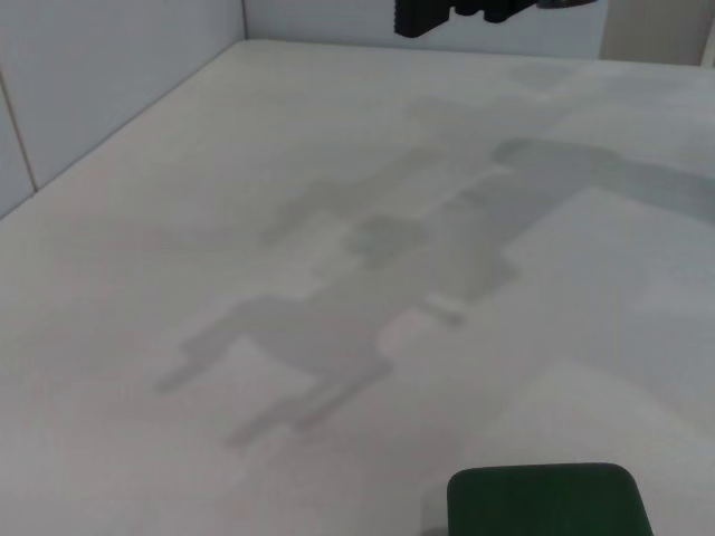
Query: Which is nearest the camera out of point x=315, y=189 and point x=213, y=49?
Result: Point x=315, y=189.
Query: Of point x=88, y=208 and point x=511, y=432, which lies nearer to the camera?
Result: Point x=511, y=432.
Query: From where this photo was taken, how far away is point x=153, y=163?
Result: 57.7 cm.
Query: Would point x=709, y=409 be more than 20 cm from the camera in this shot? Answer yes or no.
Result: Yes.
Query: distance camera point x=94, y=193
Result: 53.5 cm.
